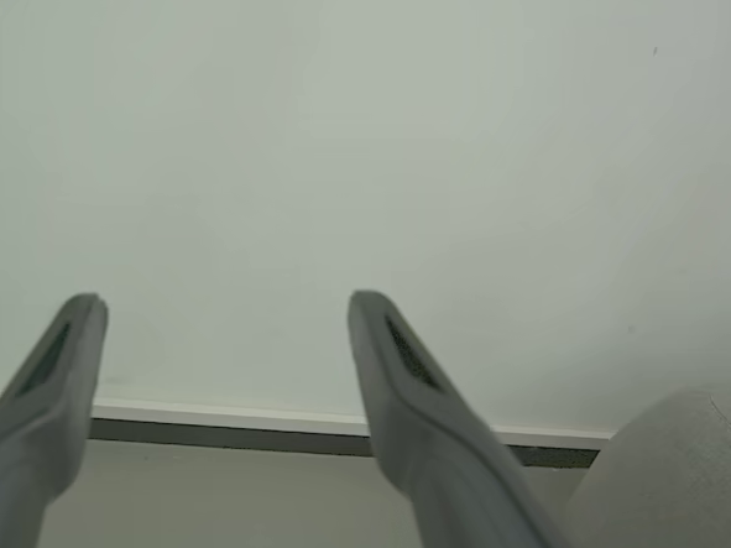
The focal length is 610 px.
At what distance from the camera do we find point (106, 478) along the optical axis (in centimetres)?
71.3

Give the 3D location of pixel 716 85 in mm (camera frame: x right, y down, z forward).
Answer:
(379, -208, 759)

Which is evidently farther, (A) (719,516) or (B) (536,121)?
(B) (536,121)

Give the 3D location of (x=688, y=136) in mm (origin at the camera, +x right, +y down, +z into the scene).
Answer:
(359, -157, 783)

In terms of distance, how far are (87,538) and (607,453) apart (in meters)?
0.58

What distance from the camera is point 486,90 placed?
26.80 inches

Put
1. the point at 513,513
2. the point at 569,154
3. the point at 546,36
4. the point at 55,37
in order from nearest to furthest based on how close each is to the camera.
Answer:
the point at 513,513 < the point at 55,37 < the point at 546,36 < the point at 569,154

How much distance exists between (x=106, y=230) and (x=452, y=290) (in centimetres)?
42.7

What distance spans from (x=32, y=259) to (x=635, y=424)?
0.67 m

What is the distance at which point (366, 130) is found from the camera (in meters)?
0.66

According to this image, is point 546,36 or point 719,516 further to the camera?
point 546,36

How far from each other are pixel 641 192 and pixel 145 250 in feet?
1.93

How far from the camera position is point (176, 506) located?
0.71 metres

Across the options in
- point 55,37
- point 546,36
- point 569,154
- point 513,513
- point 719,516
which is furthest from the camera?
point 569,154

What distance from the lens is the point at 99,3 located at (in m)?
0.52

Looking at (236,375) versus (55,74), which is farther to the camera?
(236,375)

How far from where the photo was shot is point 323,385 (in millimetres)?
821

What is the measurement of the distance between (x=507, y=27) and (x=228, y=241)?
1.193 feet

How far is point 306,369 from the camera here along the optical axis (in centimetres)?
80.0

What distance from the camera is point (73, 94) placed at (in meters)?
0.55

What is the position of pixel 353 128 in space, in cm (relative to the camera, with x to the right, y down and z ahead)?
(-1.4, -15.5, 65.6)

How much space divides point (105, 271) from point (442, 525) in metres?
0.65

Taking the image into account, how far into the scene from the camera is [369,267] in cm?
74.8
